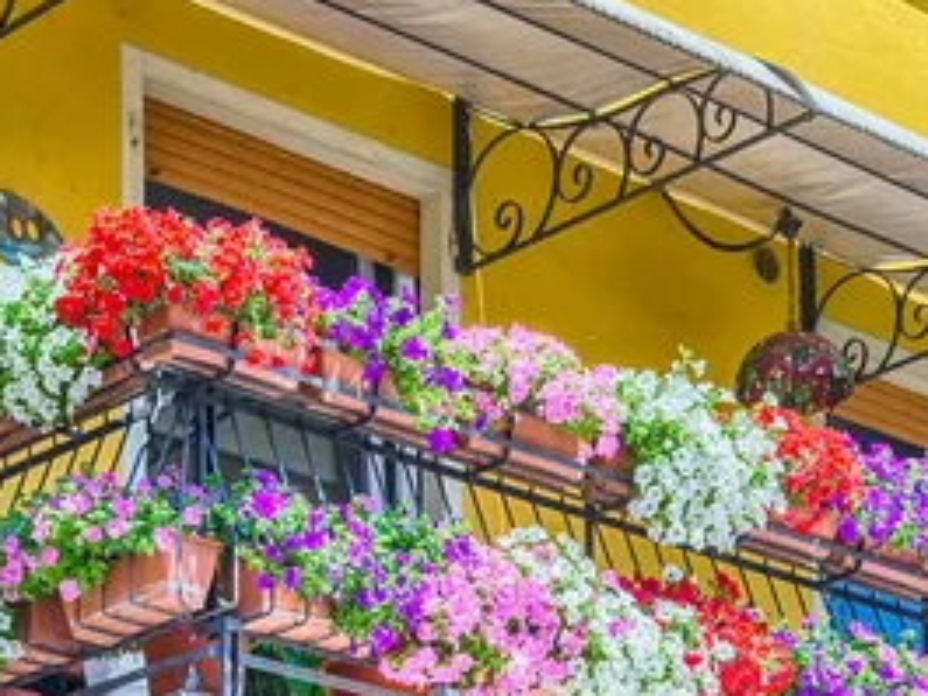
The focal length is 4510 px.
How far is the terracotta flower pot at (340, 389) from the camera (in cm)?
1116.4
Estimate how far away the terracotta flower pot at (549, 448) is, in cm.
1183.6
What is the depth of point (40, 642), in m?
10.84
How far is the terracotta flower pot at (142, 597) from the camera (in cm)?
1071.1
